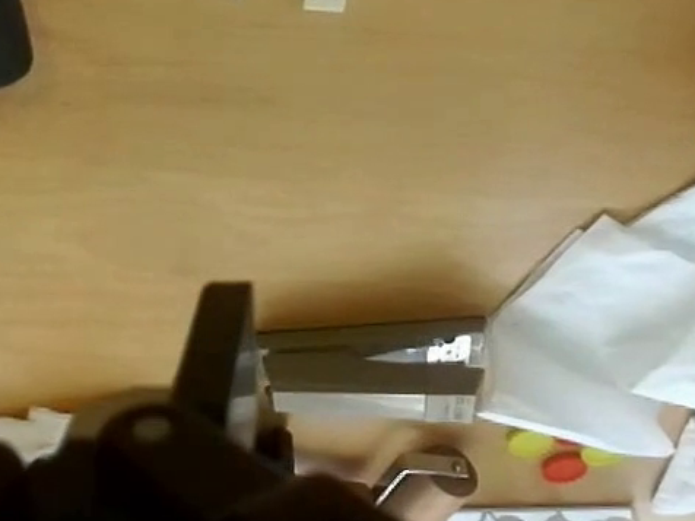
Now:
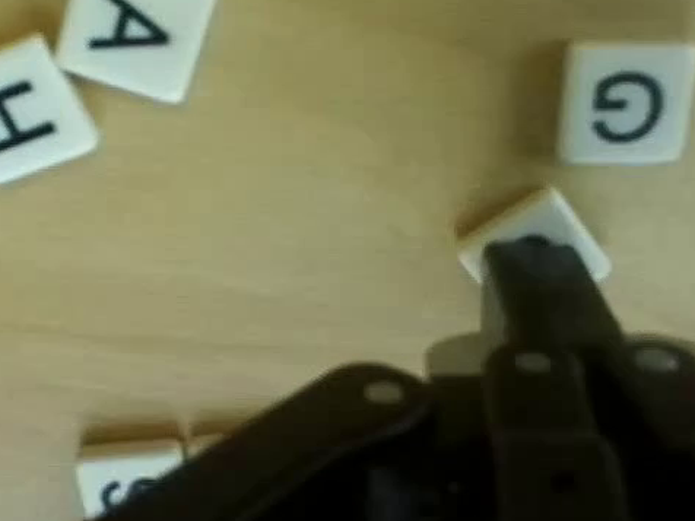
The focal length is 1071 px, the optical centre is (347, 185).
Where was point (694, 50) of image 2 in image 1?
out of view
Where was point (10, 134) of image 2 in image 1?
out of view
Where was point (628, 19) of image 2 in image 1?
out of view
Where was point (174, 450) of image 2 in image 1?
out of view
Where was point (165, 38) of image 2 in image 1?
out of view
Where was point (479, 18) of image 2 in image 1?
out of view
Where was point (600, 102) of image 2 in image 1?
out of view
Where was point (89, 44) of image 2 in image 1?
out of view
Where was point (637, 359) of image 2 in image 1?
on the gripper
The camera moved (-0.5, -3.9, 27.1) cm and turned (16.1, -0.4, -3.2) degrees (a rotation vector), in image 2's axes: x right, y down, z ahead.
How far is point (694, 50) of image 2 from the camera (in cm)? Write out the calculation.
Same point in image 1: out of view, so can't triangulate
Depth by eye ≈ 15.4 cm
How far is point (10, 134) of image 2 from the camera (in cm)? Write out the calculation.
Same point in image 1: out of view, so can't triangulate
Depth by eye ≈ 15.5 cm
